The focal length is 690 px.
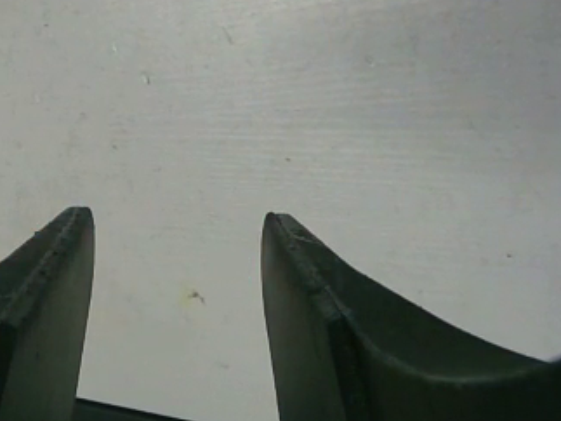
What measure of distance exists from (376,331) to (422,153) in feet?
0.501

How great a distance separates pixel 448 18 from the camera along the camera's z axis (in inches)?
7.73

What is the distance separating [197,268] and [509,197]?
0.134 metres

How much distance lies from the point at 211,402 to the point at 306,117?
0.199 m

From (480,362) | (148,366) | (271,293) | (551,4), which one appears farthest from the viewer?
(148,366)

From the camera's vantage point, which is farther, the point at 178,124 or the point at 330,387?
the point at 178,124

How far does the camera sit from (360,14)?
7.97 inches

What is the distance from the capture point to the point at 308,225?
0.266 m

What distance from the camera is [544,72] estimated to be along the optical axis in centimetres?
20.0

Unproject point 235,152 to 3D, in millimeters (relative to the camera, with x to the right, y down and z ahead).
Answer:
(-17, -22, 252)

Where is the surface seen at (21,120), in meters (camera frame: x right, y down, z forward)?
(-0.108, -0.037, 0.272)

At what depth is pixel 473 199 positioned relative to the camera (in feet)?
0.776

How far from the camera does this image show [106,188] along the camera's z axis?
0.285 meters

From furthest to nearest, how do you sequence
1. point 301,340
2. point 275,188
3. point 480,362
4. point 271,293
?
point 275,188, point 271,293, point 301,340, point 480,362

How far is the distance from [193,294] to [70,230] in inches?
7.71

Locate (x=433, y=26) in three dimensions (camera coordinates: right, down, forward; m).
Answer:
(0.044, -0.053, 0.199)

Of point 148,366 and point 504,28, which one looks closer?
point 504,28

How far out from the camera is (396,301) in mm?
98

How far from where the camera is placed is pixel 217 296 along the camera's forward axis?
311mm

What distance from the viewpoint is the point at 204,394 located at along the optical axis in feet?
1.212

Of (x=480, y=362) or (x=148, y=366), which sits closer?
(x=480, y=362)

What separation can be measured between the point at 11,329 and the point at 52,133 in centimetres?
20.7

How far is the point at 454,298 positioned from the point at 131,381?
0.649 feet
